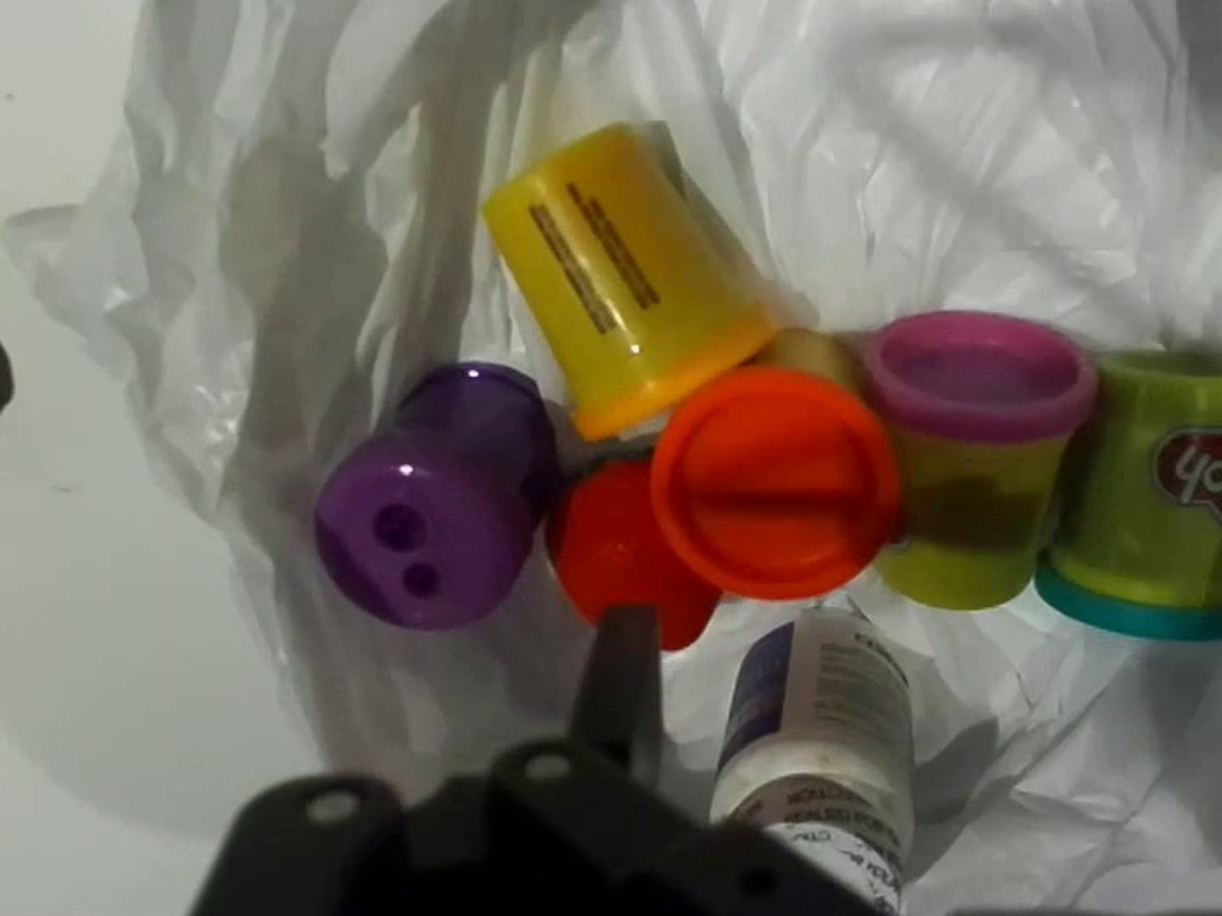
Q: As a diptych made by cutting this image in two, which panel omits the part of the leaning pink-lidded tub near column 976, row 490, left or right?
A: Left
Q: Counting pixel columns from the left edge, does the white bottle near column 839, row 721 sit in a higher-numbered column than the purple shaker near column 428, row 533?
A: Yes
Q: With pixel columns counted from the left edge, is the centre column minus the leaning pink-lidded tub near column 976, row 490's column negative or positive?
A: Negative
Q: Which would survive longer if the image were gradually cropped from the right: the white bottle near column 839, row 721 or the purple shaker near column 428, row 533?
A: The purple shaker
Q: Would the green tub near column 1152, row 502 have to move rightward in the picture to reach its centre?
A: No
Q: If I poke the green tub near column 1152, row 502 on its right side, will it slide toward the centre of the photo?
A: Yes
